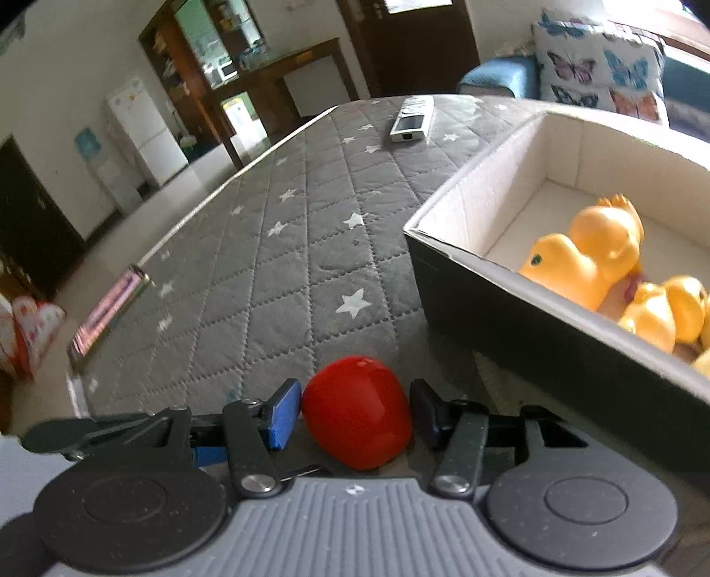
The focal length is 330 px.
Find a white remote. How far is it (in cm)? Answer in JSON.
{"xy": [410, 120], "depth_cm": 38.4}
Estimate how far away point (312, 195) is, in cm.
35.2
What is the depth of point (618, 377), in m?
0.09
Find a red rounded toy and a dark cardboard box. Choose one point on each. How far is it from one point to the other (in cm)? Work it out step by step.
Red rounded toy: pixel (357, 411), depth ~ 13.3 cm
Dark cardboard box: pixel (524, 323), depth ~ 11.6 cm
Offset in the image plane ~ 7.4 cm
Depth offset = 13.3 - 11.6 = 1.7 cm
Total distance = sqrt(offset in the image plane**2 + depth offset**2) = sqrt(7.4**2 + 1.7**2) = 7.6 cm
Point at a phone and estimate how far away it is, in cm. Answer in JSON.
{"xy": [108, 310], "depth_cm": 34.4}
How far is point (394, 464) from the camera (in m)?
0.14
